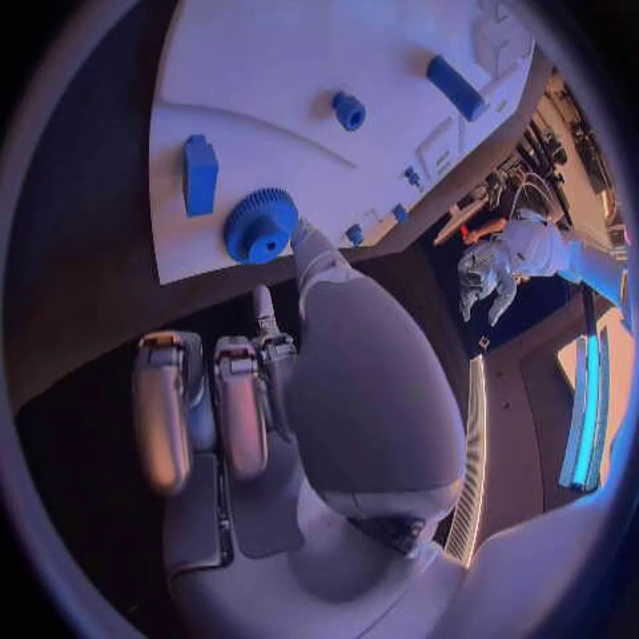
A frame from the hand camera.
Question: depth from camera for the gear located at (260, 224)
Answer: The depth is 11.4 cm.

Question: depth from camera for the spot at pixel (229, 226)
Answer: The depth is 11.2 cm.

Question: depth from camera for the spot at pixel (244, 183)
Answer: The depth is 9.5 cm.

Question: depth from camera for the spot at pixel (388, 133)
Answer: The depth is 10.8 cm.

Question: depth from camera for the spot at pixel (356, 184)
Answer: The depth is 15.6 cm.

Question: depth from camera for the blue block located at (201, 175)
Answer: The depth is 5.3 cm.

